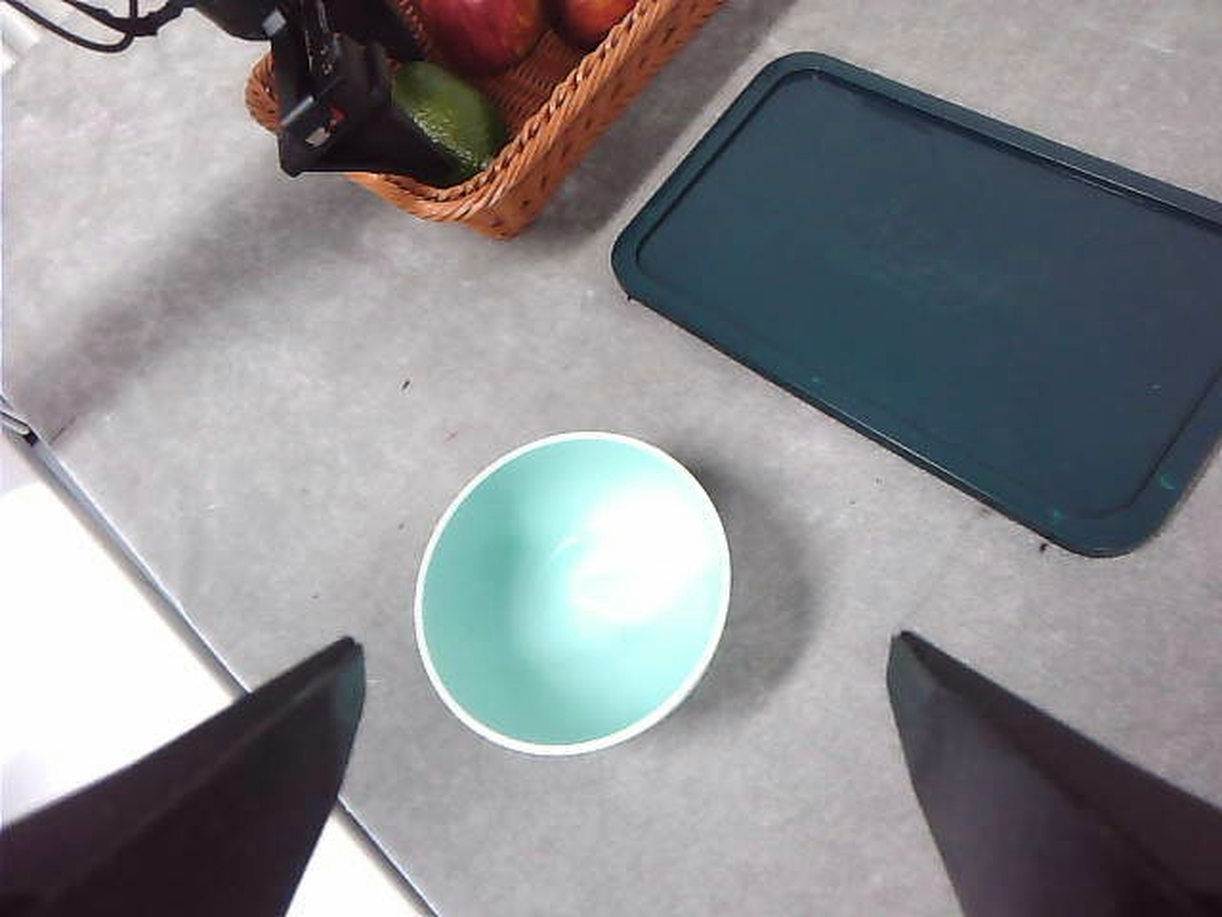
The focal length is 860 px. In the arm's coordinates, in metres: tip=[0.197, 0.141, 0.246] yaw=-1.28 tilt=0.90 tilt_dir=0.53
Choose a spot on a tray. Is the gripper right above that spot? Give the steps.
Tray: at (936, 287)
Going straight down, the gripper lands at: (800, 823)
Gap right in the image ≈ 0.080 m
Gap up in the image ≈ 0.216 m
Image right, in the arm's axes = (cos(yaw), sin(yaw)) = (cos(-1.28), sin(-1.28)) = (0.287, -0.958)
Image up, in the arm's axes = (-sin(yaw), cos(yaw)) = (0.958, 0.287)
Move = gap right * image right + gap up * image up = 0.080 * (0.287, -0.958) + 0.216 * (0.958, 0.287) = (0.230, -0.015) m
New position = tip + move = (0.197, 0.141) + (0.230, -0.015) = (0.427, 0.126) m
Length of the move = sqrt(0.230^2 + (-0.015)^2) = 0.230 m
Lined up (within 0.02 m)? 0.230 >= 0.02, so no
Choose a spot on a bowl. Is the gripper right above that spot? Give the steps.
Bowl: at (575, 591)
Going straight down, the gripper lands at: (800, 823)
Gap right in the image ≈ -0.086 m
Gap up in the image ≈ 0.092 m
Image right, in the arm's axes = (cos(yaw), sin(yaw)) = (cos(-1.28), sin(-1.28)) = (0.287, -0.958)
Image up, in the arm's axes = (-sin(yaw), cos(yaw)) = (0.958, 0.287)
Move = gap right * image right + gap up * image up = -0.086 * (0.287, -0.958) + 0.092 * (0.958, 0.287) = (0.063, 0.109) m
New position = tip + move = (0.197, 0.141) + (0.063, 0.109) = (0.260, 0.250) m
Length of the move = sqrt(0.063^2 + 0.109^2) = 0.126 m
Lined up (within 0.02 m)? 0.126 >= 0.02, so no
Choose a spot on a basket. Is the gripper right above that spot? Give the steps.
Basket: at (537, 155)
Going straight down, the gripper lands at: (800, 823)
Gap right in the image ≈ -0.088 m
Gap up in the image ≈ 0.279 m
Image right, in the arm's axes = (cos(yaw), sin(yaw)) = (cos(-1.28), sin(-1.28)) = (0.287, -0.958)
Image up, in the arm's axes = (-sin(yaw), cos(yaw)) = (0.958, 0.287)
Move = gap right * image right + gap up * image up = -0.088 * (0.287, -0.958) + 0.279 * (0.958, 0.287) = (0.242, 0.164) m
New position = tip + move = (0.197, 0.141) + (0.242, 0.164) = (0.439, 0.305) m
Length of the move = sqrt(0.242^2 + 0.164^2) = 0.292 m
Lined up (within 0.02 m)? 0.292 >= 0.02, so no
